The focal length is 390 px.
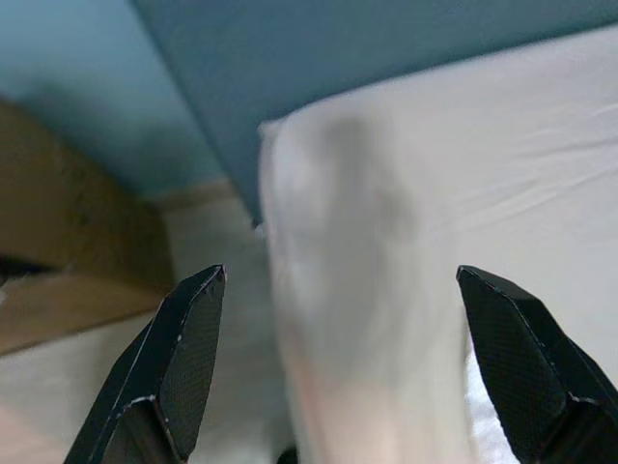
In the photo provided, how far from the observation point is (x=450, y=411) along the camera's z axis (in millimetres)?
265

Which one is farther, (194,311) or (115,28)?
(115,28)

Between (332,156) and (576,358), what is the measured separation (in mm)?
317

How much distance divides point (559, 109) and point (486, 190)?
4.75 inches

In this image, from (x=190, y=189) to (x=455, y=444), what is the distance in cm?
67.0

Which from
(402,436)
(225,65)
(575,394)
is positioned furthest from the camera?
(225,65)

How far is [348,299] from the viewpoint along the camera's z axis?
1.014 ft

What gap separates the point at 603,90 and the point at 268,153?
1.078 feet

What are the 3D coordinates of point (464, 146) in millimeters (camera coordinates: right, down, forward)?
(144, -76, 361)

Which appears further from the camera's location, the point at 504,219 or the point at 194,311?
the point at 504,219

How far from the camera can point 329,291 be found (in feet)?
1.03

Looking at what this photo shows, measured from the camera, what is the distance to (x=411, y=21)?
362 millimetres

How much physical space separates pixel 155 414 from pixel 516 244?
31.7 cm

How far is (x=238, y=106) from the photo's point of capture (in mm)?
415

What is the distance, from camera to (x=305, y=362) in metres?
0.30

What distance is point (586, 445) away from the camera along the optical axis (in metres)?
0.07

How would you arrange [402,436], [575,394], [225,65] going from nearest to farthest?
[575,394]
[402,436]
[225,65]

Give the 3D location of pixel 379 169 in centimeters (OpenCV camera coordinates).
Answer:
(6.5, -5.4, 35.9)

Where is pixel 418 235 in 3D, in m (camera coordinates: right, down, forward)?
(0.091, 0.006, 0.326)

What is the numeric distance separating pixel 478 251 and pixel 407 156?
0.11 meters

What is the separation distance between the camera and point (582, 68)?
1.275 ft

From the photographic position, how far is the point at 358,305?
0.31 metres

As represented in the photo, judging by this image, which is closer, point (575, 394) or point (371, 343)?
point (575, 394)
